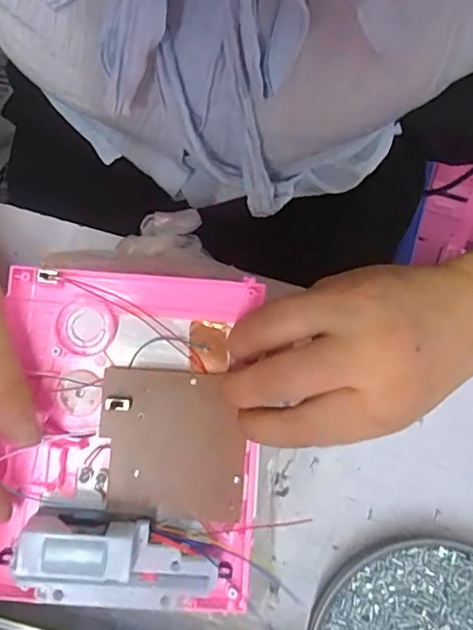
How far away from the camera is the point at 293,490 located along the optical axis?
1.074 ft

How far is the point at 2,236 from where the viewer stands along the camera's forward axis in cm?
33.2

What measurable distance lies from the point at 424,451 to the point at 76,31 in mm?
303

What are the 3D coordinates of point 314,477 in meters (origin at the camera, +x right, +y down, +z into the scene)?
(0.045, 0.097, 0.331)

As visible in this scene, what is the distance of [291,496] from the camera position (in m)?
0.33

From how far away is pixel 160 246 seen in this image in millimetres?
318

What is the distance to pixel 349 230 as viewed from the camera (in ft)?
1.74

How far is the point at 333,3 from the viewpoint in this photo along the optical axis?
22.1cm

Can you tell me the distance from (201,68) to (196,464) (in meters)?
0.20

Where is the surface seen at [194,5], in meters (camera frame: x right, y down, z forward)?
(-0.020, -0.139, 0.229)

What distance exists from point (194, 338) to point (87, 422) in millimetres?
71

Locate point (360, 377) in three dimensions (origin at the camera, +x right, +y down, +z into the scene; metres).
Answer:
(0.051, 0.025, 0.232)

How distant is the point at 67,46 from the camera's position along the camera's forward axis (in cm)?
24.5

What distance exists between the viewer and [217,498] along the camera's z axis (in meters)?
0.27

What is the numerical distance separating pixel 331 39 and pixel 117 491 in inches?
9.37

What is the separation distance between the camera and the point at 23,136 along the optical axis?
418 mm
